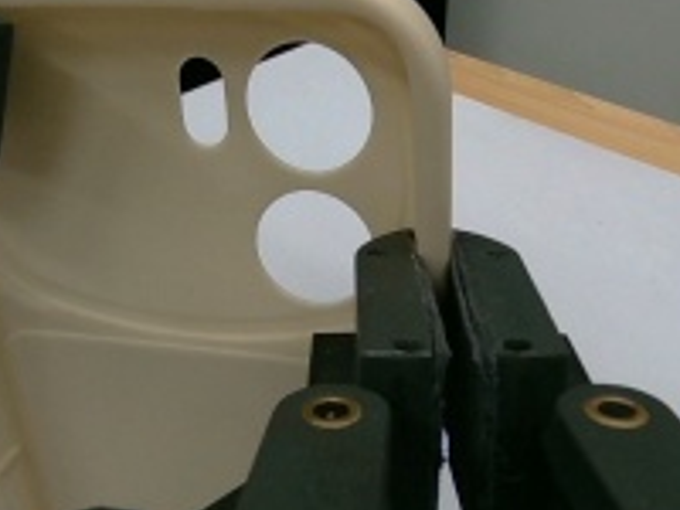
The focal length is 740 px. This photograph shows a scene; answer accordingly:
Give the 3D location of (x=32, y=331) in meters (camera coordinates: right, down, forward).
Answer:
(-0.044, 0.011, 0.107)

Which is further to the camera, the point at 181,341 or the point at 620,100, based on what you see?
the point at 620,100

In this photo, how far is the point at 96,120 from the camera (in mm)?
94

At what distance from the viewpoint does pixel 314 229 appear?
0.405 metres

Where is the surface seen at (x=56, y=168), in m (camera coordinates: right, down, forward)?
(-0.037, -0.011, 0.097)

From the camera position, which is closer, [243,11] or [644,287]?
[243,11]

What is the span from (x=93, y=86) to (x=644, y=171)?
0.398 meters

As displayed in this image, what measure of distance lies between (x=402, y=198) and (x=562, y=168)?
0.372 metres

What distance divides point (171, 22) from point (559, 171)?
0.381 meters

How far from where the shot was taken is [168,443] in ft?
0.375

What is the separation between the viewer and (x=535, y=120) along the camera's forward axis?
0.532 m

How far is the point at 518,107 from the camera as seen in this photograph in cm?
55.0

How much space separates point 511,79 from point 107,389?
53.5 centimetres

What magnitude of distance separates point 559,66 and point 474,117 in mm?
1269

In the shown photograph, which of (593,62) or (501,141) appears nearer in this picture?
(501,141)

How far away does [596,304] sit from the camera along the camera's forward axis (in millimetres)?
342

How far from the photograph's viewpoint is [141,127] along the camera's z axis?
0.095 meters

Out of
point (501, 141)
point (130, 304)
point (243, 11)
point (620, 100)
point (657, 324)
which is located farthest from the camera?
point (620, 100)

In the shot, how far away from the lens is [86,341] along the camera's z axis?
10.7 cm

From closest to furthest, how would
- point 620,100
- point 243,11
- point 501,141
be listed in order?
point 243,11 < point 501,141 < point 620,100

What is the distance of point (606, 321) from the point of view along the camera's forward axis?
0.333m

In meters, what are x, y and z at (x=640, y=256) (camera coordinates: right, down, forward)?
(0.153, 0.001, 0.369)

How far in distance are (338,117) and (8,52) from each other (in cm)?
42.5
